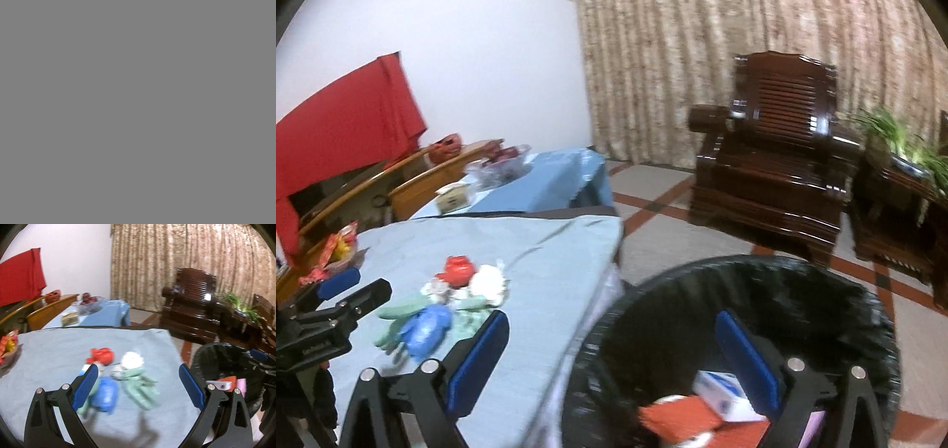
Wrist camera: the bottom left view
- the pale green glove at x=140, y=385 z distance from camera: 24.0 cm.
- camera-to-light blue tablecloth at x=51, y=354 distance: 33.0 cm.
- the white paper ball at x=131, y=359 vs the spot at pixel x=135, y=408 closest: The spot at pixel x=135, y=408.
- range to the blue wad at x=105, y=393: 19.7 cm.
